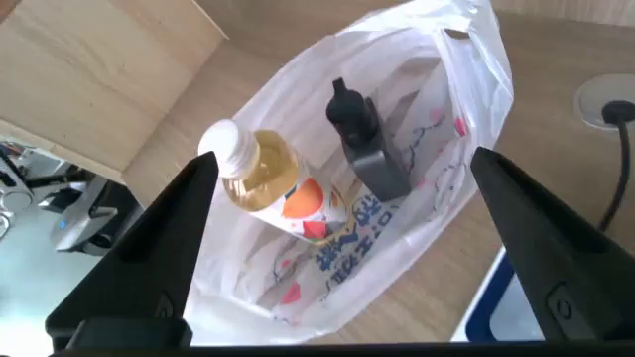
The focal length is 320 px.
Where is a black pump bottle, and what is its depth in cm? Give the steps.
Pixel: (367, 149)
Endpoints: (344, 150), (381, 132)
Size in pixels = sqrt((381 - 344)^2 + (150 - 132)^2) = 41 px
Physical size ≈ 3.4 cm
Depth = focal length * physical size / size in pixels = 320 * 3.4 / 41 = 26.5 cm
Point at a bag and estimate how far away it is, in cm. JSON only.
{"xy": [298, 288], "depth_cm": 34.2}
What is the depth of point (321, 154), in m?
0.377
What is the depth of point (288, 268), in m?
0.359
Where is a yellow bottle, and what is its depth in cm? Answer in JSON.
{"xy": [268, 174], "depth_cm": 24.5}
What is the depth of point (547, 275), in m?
0.079
